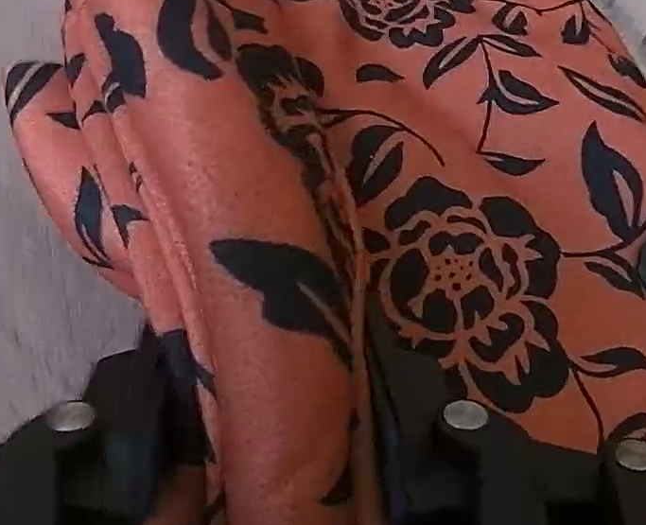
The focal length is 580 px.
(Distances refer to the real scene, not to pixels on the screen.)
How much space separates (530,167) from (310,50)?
76 mm

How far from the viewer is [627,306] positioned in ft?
0.528

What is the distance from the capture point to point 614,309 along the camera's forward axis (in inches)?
6.26

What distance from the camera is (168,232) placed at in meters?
0.086

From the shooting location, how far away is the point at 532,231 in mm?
159

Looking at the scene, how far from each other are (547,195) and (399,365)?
99 millimetres

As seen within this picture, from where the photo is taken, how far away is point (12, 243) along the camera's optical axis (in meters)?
0.169

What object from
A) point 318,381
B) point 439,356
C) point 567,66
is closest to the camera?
point 318,381

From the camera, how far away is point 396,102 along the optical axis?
159 mm

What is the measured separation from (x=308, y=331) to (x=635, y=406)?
0.120 metres

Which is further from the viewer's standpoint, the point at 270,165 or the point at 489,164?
the point at 489,164

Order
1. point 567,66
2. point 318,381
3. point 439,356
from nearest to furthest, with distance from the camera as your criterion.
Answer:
point 318,381 < point 439,356 < point 567,66

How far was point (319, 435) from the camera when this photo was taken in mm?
80

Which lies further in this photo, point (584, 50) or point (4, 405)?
point (584, 50)

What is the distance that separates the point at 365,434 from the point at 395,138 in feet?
0.289

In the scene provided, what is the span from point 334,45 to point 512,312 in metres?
0.089

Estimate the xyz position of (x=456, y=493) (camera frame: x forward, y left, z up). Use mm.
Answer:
(75, -19, -32)

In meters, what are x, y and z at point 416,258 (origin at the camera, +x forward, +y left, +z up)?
(0.140, -0.023, 0.001)

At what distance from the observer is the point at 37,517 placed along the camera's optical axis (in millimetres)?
60

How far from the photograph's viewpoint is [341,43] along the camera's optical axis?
161 millimetres

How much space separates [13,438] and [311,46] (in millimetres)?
122

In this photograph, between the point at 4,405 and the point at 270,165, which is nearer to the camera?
the point at 270,165

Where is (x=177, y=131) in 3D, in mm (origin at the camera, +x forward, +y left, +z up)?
(85, 22, 20)
